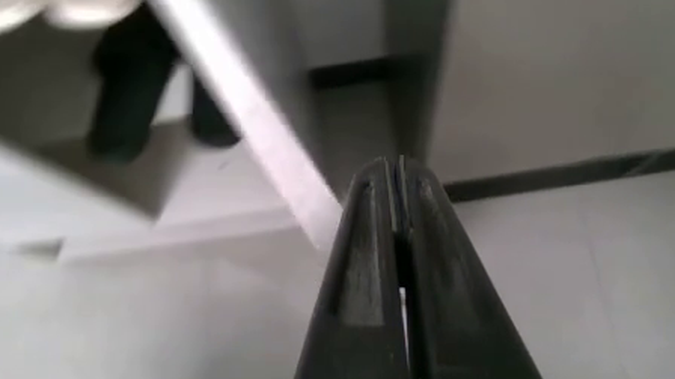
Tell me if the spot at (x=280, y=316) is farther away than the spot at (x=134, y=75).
Yes
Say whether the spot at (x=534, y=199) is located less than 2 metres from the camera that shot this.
Yes
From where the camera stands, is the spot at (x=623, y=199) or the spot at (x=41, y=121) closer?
spot at (x=41, y=121)
